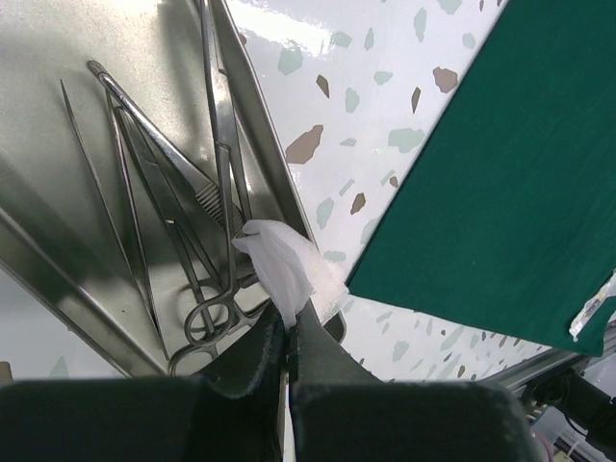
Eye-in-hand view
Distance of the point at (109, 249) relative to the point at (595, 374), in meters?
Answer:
0.925
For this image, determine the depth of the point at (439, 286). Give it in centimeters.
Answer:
28.1
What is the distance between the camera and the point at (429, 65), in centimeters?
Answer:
18.7
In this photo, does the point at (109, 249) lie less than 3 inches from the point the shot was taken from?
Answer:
no
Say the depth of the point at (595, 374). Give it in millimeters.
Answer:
745
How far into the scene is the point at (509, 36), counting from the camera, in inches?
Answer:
8.1
